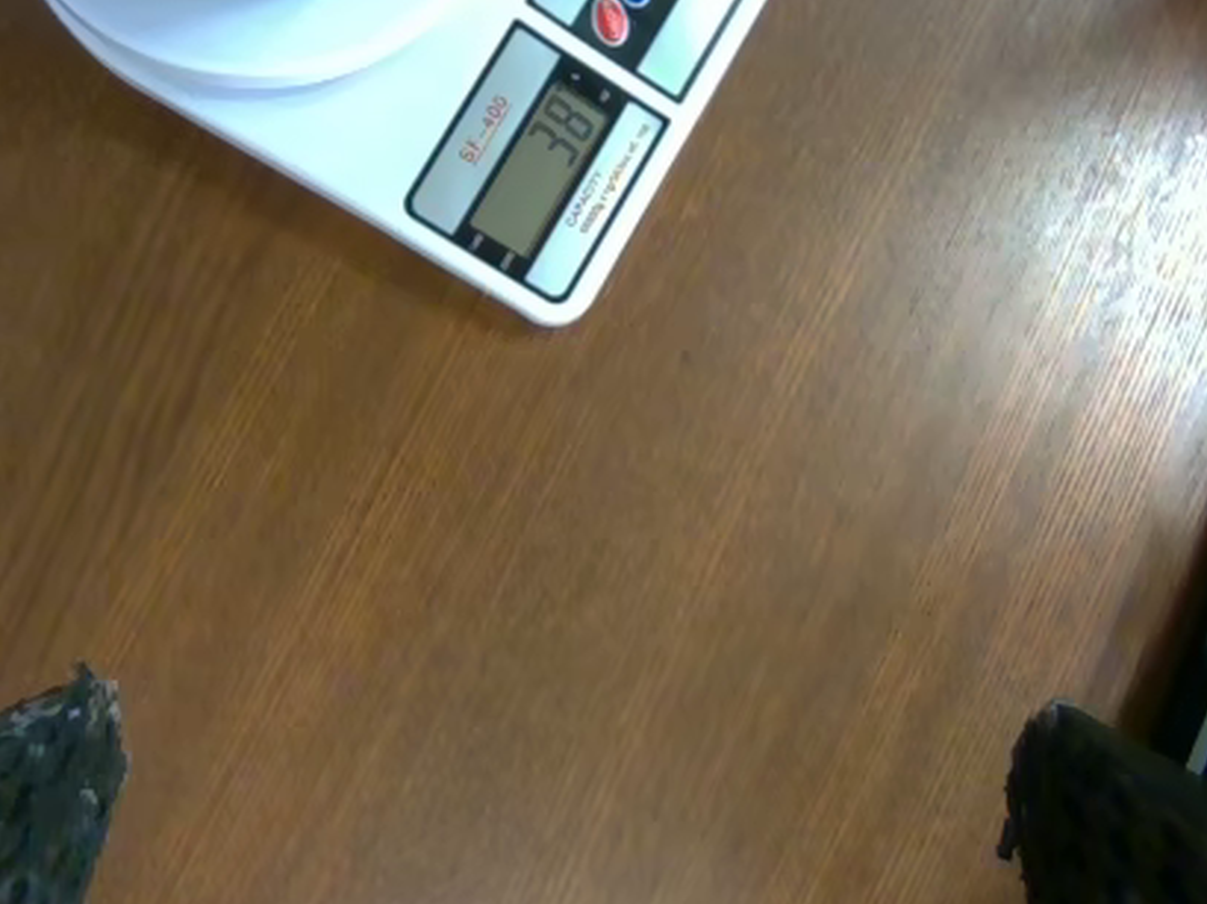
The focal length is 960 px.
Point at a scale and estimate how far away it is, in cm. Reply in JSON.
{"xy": [457, 42], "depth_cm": 28.2}
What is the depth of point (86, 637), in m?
0.285
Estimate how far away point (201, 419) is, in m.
0.292
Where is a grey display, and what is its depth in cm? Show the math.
Position in the image: (563, 133)
Edge pixels: (497, 240), (583, 102)
Span in the image = √((583 - 497)² + (240 - 102)²) = 163 px
Real span ≈ 5.0 cm
Distance from the camera = focal length × real span / span in the image = 960 × 5.0 / 163 = 29.4 cm
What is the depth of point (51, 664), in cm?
28.3
